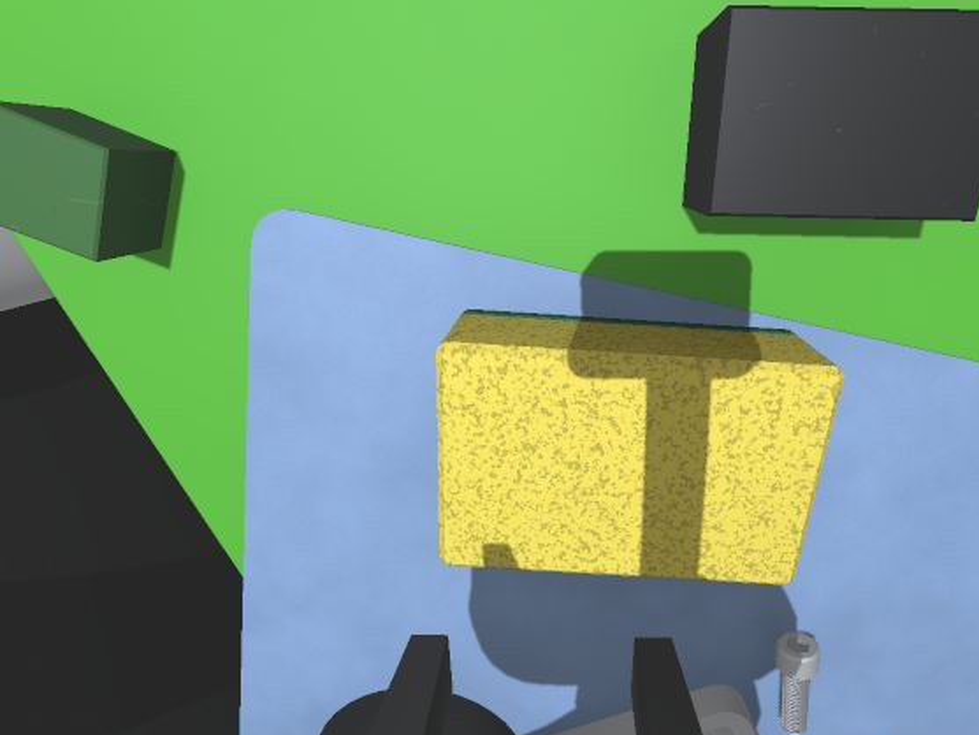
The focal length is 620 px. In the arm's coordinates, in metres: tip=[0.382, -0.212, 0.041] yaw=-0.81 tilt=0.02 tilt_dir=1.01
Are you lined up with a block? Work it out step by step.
Block: pixel (81, 181)
Where the gripper would land: (549, 516)
Error right in the image ~ -0.117 m
Error up in the image ~ 0.086 m
Image right, in the arm's axes = (cos(yaw), sin(yaw)) = (cos(-0.81), sin(-0.81)) = (0.689, -0.724)
Image up, in the arm's axes = (-sin(yaw), cos(yaw)) = (0.724, 0.689)
Move = error right * image right + error up * image up = -0.117 * (0.689, -0.724) + 0.086 * (0.724, 0.689) = (-0.018, 0.144) m
New position = tip + move = (0.382, -0.212) + (-0.018, 0.144) = (0.364, -0.068) m
Distance to move = sqrt((-0.018)**2 + 0.144**2) = 0.145 m
Lined up (within 0.02 m)? 0.145 >= 0.02, so no
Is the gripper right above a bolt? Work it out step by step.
Bolt: pixel (795, 677)
Where the gripper would land: (549, 516)
Error right in the image ~ 0.089 m
Error up in the image ~ -0.083 m
Image right, in the arm's axes = (cos(yaw), sin(yaw)) = (cos(-0.81), sin(-0.81)) = (0.689, -0.724)
Image up, in the arm's axes = (-sin(yaw), cos(yaw)) = (0.724, 0.689)
Move = error right * image right + error up * image up = 0.089 * (0.689, -0.724) + (-0.083) * (0.724, 0.689) = (0.001, -0.122) m
New position = tip + move = (0.382, -0.212) + (0.001, -0.122) = (0.383, -0.334) m
Distance to move = sqrt(0.001**2 + (-0.122)**2) = 0.122 m
Lined up (within 0.02 m)? 0.122 >= 0.02, so no
